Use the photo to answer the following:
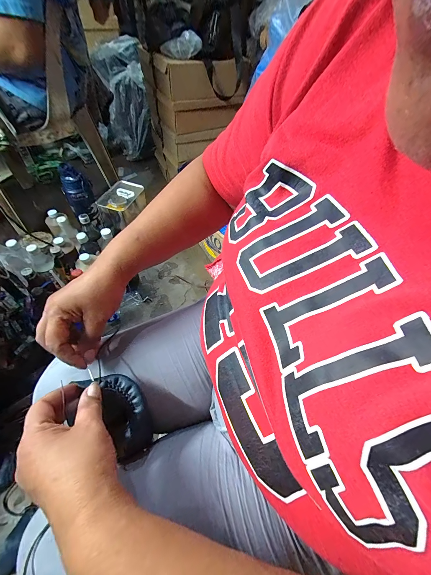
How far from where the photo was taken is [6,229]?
39.46 inches

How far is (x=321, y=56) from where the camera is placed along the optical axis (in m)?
0.16

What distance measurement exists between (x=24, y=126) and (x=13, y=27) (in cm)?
23.1

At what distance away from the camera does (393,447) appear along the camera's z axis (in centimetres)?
10.0

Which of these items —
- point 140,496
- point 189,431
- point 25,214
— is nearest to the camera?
point 140,496

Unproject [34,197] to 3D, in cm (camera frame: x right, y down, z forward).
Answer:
(-83.2, -41.2, 111.2)

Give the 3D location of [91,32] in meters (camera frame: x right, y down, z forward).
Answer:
(-0.627, -1.292, 1.227)

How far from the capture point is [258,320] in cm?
17.5

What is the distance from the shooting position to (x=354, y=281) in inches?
5.72

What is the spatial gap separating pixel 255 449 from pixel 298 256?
155 mm

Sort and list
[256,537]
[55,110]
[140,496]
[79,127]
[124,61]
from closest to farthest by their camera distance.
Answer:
[256,537] → [140,496] → [55,110] → [79,127] → [124,61]

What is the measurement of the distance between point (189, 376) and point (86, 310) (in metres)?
0.15

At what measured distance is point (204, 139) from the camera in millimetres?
989

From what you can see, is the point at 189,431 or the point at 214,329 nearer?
the point at 214,329

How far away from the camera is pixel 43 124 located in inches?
27.65

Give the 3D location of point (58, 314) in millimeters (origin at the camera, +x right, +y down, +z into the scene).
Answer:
(-167, 28, 257)

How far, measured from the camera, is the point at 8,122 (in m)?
0.65

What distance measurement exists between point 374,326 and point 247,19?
1.21m

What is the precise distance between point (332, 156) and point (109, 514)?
28.4cm

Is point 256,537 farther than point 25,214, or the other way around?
point 25,214

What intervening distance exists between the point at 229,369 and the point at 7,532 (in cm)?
69.6

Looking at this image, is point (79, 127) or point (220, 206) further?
point (79, 127)

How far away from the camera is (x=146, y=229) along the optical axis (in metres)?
0.30
